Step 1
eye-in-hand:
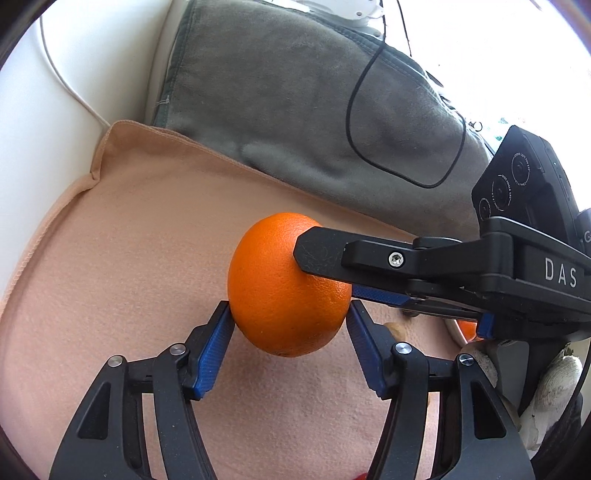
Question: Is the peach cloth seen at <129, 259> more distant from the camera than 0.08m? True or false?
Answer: True.

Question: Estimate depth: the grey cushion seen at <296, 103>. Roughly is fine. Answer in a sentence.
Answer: It's about 0.19m away.

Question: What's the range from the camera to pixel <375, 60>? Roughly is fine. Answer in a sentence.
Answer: It's roughly 0.14m from the lens.

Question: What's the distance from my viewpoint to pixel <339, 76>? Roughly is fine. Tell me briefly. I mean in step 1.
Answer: About 0.17m from the camera.

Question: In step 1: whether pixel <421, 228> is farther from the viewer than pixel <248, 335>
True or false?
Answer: True.

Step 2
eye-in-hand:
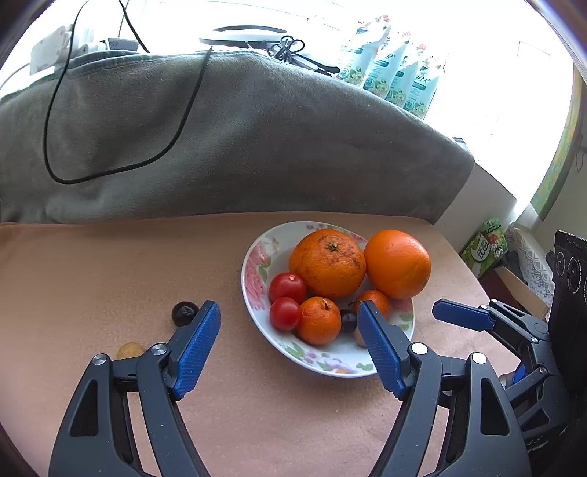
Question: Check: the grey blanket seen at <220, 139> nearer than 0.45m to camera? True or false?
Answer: True.

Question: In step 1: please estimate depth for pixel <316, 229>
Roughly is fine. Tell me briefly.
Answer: Estimated at 0.09m.

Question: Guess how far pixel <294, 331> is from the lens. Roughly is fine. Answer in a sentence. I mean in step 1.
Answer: Pixel <294, 331> sits about 0.09m away.

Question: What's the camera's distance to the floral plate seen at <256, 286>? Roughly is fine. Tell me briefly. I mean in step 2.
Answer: Roughly 0.19m from the viewpoint.

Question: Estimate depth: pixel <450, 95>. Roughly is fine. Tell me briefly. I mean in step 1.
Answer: Close to 0.36m.

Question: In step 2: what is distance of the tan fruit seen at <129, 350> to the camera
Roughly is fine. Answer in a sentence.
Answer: I'd say 0.12m.

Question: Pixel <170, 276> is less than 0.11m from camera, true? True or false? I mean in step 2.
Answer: False.

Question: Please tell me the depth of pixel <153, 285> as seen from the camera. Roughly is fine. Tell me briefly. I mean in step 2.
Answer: Maybe 0.18m.

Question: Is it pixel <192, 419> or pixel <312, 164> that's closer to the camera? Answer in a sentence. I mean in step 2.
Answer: I'd say pixel <192, 419>.

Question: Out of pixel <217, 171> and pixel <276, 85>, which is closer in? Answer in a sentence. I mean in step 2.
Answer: Pixel <276, 85> is closer.

